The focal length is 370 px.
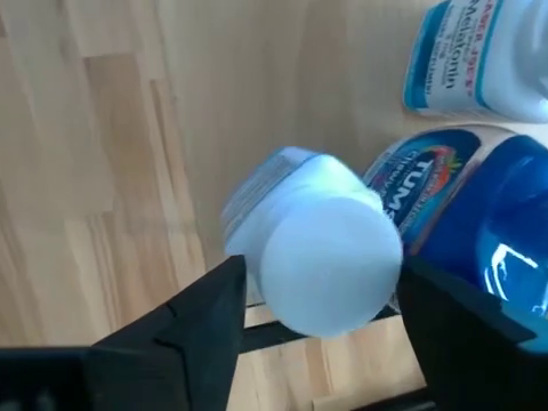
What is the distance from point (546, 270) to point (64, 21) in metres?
0.33

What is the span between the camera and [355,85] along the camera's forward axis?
0.556ft

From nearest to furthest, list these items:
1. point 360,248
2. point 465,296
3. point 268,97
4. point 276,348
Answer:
point 465,296 < point 360,248 < point 268,97 < point 276,348

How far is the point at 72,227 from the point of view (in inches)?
12.07

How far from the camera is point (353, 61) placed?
16.7 cm

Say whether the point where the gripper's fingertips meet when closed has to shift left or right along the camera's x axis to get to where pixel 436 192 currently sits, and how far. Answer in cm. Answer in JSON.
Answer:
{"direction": "right", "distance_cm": 3.7}

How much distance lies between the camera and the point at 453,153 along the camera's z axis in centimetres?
12.4

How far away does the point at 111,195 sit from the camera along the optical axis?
30.7 centimetres

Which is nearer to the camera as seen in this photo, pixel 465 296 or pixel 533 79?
pixel 465 296

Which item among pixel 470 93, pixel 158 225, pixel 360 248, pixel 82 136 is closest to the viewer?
pixel 360 248

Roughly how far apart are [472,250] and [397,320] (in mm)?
321

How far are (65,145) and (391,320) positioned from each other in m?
0.35

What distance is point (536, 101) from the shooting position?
0.11 metres

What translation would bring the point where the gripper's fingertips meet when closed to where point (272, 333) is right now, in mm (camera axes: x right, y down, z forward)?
(-16, 35, 47)

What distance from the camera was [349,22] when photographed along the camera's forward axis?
0.535ft

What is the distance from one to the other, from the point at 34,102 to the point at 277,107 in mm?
218

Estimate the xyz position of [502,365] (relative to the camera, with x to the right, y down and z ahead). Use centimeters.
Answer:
(3.9, 2.7, 6.0)

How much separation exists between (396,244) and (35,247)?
0.31 metres

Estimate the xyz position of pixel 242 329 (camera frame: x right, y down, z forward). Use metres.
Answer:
(-0.008, 0.032, 0.096)

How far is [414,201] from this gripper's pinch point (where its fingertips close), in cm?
4.2

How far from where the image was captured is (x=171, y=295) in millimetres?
335

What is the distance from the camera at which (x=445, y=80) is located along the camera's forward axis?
0.458 feet

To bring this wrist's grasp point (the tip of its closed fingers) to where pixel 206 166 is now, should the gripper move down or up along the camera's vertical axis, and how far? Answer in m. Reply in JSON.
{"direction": "up", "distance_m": 0.036}

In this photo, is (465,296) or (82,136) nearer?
(465,296)

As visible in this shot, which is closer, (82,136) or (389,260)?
(389,260)

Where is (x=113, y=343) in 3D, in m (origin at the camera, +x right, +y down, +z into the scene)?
(-0.026, 0.022, 0.060)

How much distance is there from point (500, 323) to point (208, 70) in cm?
14.0
